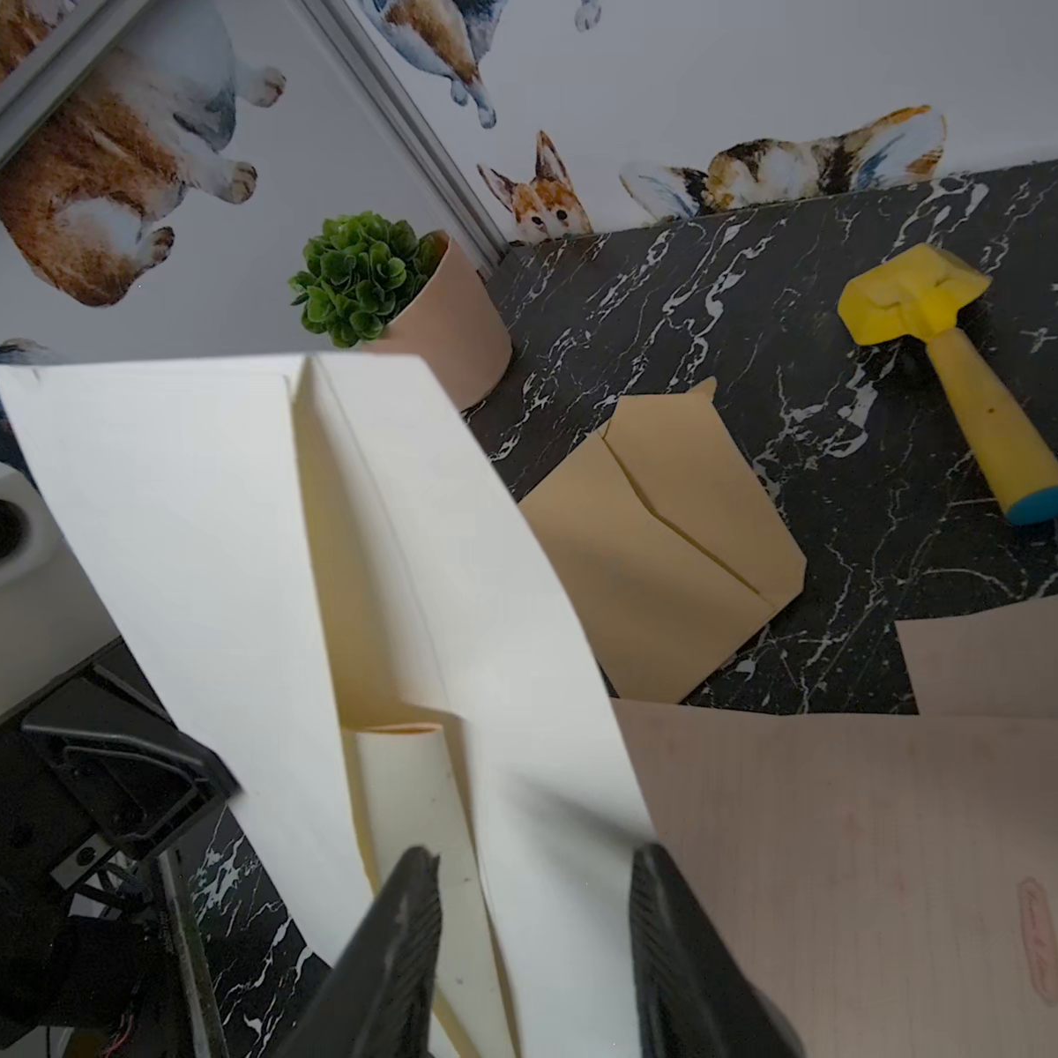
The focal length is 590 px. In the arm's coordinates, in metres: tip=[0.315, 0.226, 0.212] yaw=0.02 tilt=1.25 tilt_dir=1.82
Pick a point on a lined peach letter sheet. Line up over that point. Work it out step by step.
Lined peach letter sheet: at (886, 853)
Where the gripper would land: (582, 892)
Gap right in the picture ≈ 0.032 m
Gap up in the picture ≈ 0.043 m
Picture right, in the arm's axes = (cos(yaw), sin(yaw)) = (cos(0.02), sin(0.02)) = (1.000, 0.020)
Picture up, in the arm's axes = (-sin(yaw), cos(yaw)) = (-0.020, 1.000)
Move = gap right · picture right + gap up · picture up = 0.032 · (1.000, 0.020) + 0.043 · (-0.020, 1.000) = (0.031, 0.044) m
New position = tip + move = (0.315, 0.226) + (0.031, 0.044) = (0.346, 0.270) m
Distance to move = √(0.031² + 0.044²) = 0.054 m
Lined up to begin with (within 0.02 m)? 0.054 ≥ 0.02, so no
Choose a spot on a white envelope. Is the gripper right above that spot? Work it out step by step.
White envelope: at (292, 523)
Where the gripper would land: (582, 892)
Gap right in the picture ≈ -0.014 m
Gap up in the picture ≈ 0.039 m
Picture right, in the arm's axes = (cos(yaw), sin(yaw)) = (cos(0.02), sin(0.02)) = (1.000, 0.020)
Picture up, in the arm's axes = (-sin(yaw), cos(yaw)) = (-0.020, 1.000)
Move = gap right · picture right + gap up · picture up = -0.014 · (1.000, 0.020) + 0.039 · (-0.020, 1.000) = (-0.015, 0.039) m
New position = tip + move = (0.315, 0.226) + (-0.015, 0.039) = (0.300, 0.265) m
Distance to move = √((-0.015)² + 0.039²) = 0.042 m
Lined up (within 0.02 m)? 0.042 ≥ 0.02, so no
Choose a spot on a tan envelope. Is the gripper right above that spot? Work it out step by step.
Tan envelope: at (680, 563)
Where the gripper would land: (582, 892)
Gap right in the picture ≈ -0.029 m, ignoring height (the point only appears right of the landing spot because of the viewpoint)
Gap up in the picture ≈ 0.204 m
Picture right, in the arm's axes = (cos(yaw), sin(yaw)) = (cos(0.02), sin(0.02)) = (1.000, 0.020)
Picture up, in the arm's axes = (-sin(yaw), cos(yaw)) = (-0.020, 1.000)
Move = gap right · picture right + gap up · picture up = -0.029 · (1.000, 0.020) + 0.204 · (-0.020, 1.000) = (-0.033, 0.203) m
New position = tip + move = (0.315, 0.226) + (-0.033, 0.203) = (0.282, 0.429) m
Distance to move = √((-0.033)² + 0.203²) = 0.206 m
Lined up (within 0.02 m)? 0.206 ≥ 0.02, so no
